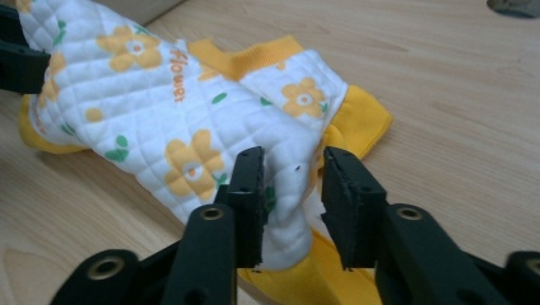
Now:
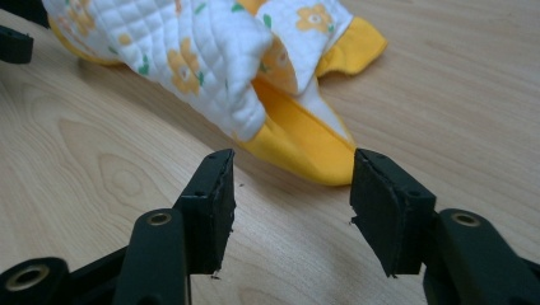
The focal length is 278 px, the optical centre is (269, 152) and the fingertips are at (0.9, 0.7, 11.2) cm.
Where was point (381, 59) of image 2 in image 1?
[387, 134]
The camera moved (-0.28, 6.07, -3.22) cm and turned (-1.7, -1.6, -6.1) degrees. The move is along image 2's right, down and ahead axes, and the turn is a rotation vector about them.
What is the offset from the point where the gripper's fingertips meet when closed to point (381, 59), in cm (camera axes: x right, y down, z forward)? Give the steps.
Same point in image 1: (387, 134)
Lens distortion: small
Corrected for the turn = (387, 134) rotated by (1.7, 1.6, 6.1) degrees = (398, 139)
Parallax in y = 139 - 59 = 80 px
Pixels from centre = 139 - 152 = -13 px
Depth = (focal length × move down - pixels from centre × move ahead) / parallax = (278 × 6.07 - (-13) × (-3.22)) / 80 = (1687.46 - 41.86) / 80 = 1645.6 / 80 = 20.6 cm
Right of the camera = (x - centre x) × depth / focal length = (381 - 269) × 20.6 / 278 = 8.3 cm
Down from the camera = (y - centre y) × depth / focal length = (59 - 152) × 20.6 / 278 = -6.9 cm
From the fingertips = (right, down, depth) - fingertips = (8.3, -6.9, 20.6) - (0.9, 0.7, 11.2) = (7.4, -7.6, 9.4) cm
Between the fingers? no
